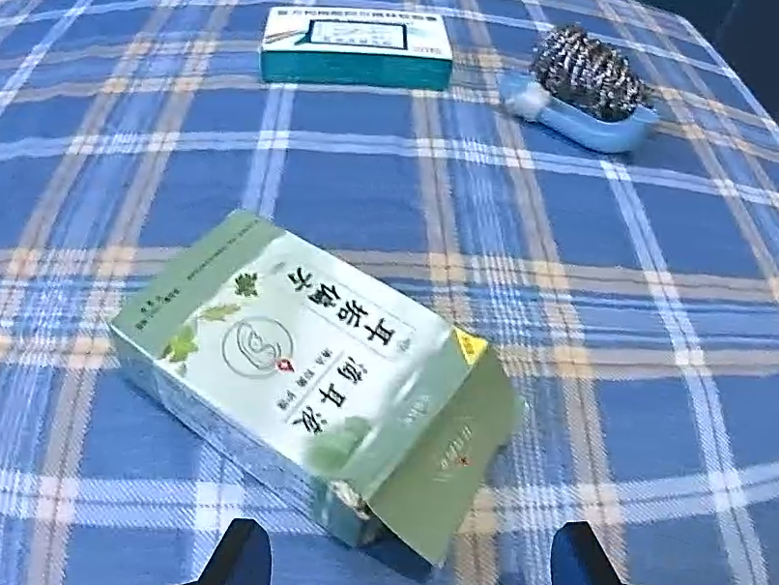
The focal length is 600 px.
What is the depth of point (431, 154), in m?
0.237
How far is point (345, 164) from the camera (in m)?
0.225
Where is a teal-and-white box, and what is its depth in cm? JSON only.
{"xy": [308, 44], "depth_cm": 24.0}
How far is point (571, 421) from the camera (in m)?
0.177
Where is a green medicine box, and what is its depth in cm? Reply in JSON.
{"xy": [324, 381], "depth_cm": 14.2}
